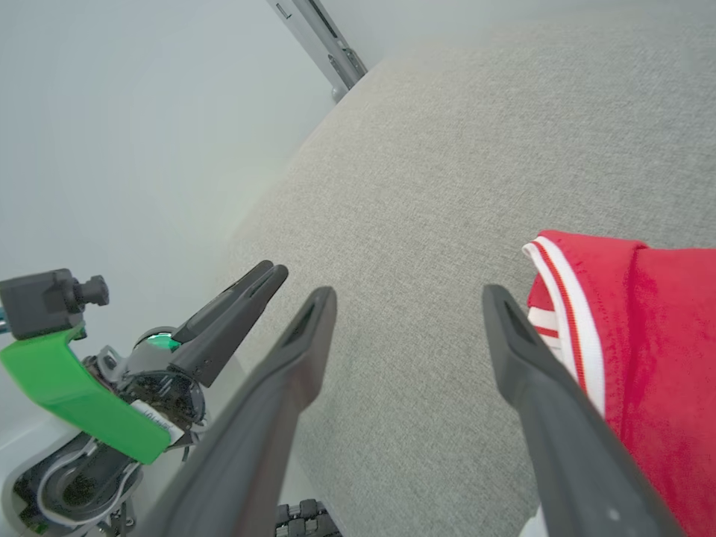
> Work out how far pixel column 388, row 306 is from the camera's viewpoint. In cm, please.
28.2 centimeters
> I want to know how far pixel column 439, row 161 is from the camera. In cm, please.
32.5 centimeters
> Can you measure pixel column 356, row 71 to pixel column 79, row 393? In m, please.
1.158 meters
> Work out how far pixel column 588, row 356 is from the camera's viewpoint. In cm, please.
14.1 centimeters
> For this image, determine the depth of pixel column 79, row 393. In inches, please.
7.2 inches
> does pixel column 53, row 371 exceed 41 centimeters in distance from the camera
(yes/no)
no
